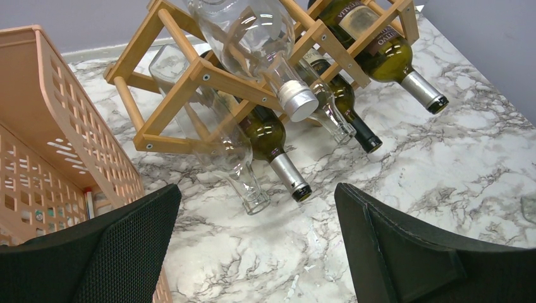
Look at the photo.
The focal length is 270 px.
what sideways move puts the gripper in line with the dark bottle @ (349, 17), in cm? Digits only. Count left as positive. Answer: -14
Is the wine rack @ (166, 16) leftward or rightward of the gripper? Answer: left
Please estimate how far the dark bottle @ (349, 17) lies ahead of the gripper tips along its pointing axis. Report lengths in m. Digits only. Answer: 0.37
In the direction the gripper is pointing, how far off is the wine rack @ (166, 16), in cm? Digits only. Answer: 24
